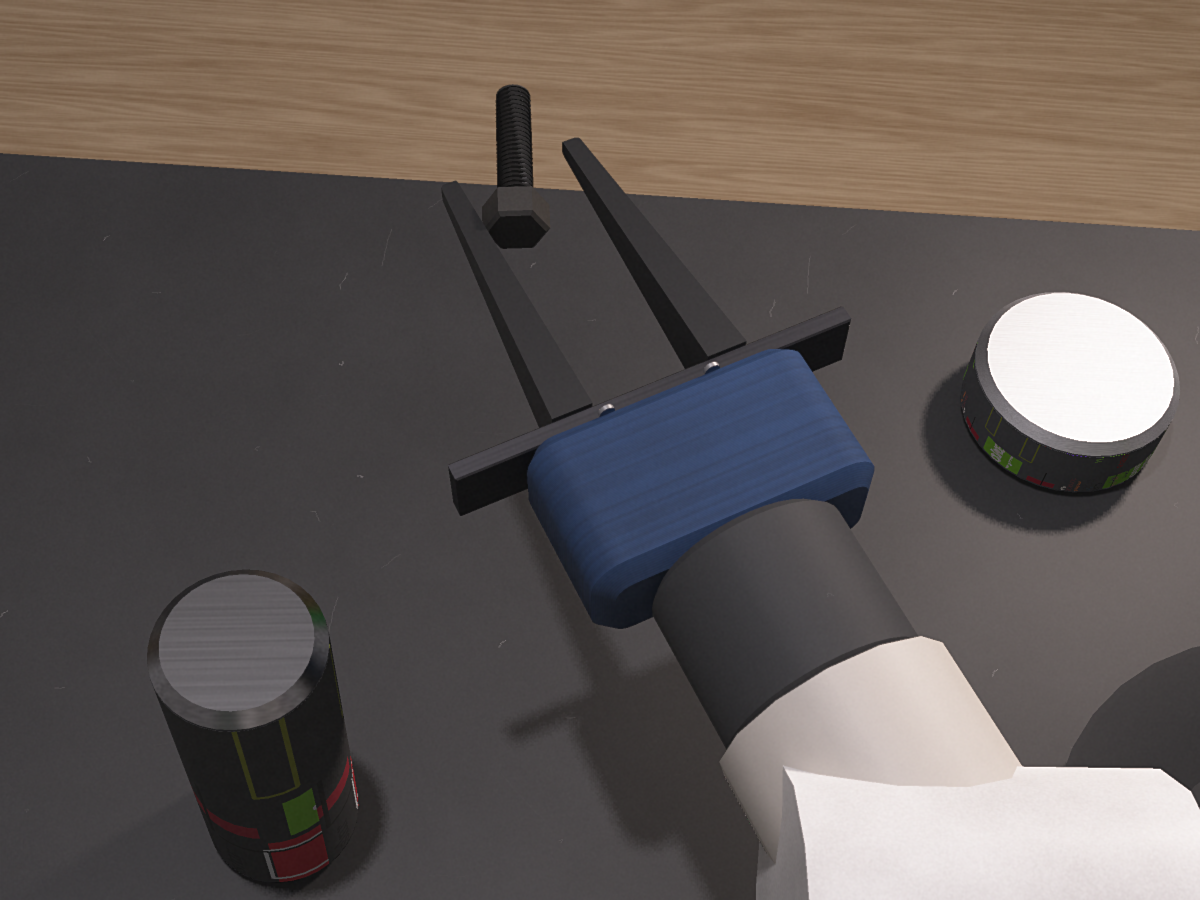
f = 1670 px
**Question:** Please determine how far apart the bolt near (515, 192) and the can near (257, 721) are. Roughly is fine. Reply in plain English.
**Answer:** Measured point to point, the bolt near (515, 192) and the can near (257, 721) are 0.18 m apart.

**Question:** Estimate the camera's range to the bolt near (515, 192). Roughly is fine. Reply in plain English.
**Answer:** In this image, the depth of the bolt near (515, 192) is roughly 0.53 m.

**Question:** Estimate, in the real 3D scene, the distance from the spot at (121, 793) to the spot at (209, 647). Roughly is fine. Reply in plain English.
**Answer:** A straight line from the spot at (121, 793) to the spot at (209, 647) would be 0.14 m long.

**Question:** Can you estimate how far the spot at (1157, 214) is from the spot at (38, 461)? Roughly is fine. Reply in plain English.
**Answer:** Straight-line distance, the spot at (38, 461) to the spot at (1157, 214): 1.28 m.

**Question:** depth of the can near (257, 721)
Roughly is fine. Reply in plain English.
**Answer:** The z-distance from the camera to the can near (257, 721) is 0.48 m.

